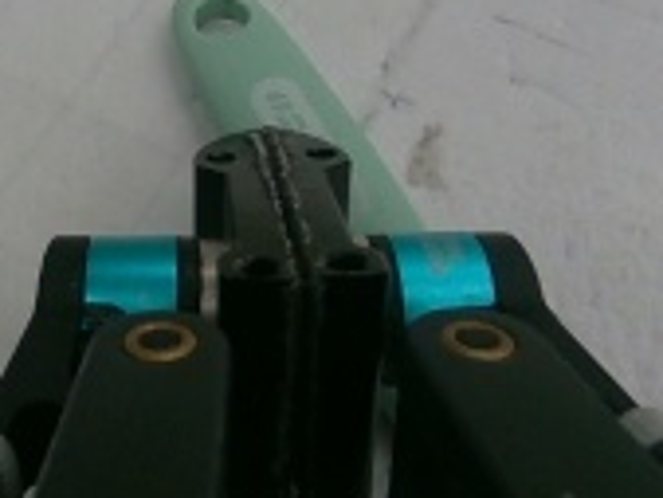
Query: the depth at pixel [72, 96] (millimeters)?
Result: 123 mm from the camera.
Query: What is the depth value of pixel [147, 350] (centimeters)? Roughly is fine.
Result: About 7 cm from the camera.
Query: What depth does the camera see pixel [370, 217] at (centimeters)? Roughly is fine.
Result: The camera is 10 cm from pixel [370, 217].
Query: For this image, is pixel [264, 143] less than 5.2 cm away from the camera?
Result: No
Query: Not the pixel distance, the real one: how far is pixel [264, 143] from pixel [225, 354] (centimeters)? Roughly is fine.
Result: Best guess: 3 cm.
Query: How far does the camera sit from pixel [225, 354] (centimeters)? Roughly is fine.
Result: The camera is 7 cm from pixel [225, 354].
